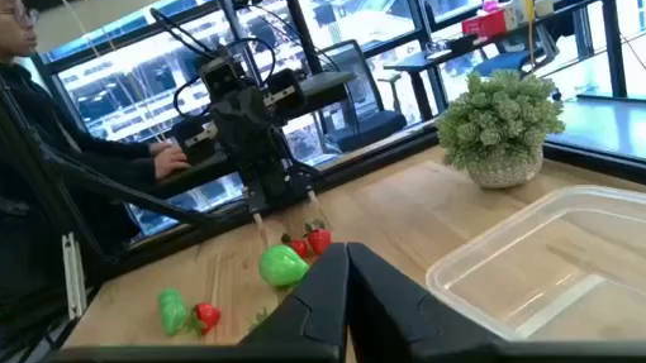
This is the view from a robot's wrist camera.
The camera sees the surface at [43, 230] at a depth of 29.6 inches.
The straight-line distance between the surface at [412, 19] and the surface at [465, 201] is 119.1 inches.
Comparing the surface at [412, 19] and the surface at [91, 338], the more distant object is the surface at [412, 19].
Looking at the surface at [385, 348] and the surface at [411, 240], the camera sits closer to the surface at [385, 348].
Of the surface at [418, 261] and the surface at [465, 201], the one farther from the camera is the surface at [465, 201].
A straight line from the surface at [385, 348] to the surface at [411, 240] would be 17.2 inches long.
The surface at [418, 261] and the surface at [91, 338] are 17.5 inches apart.
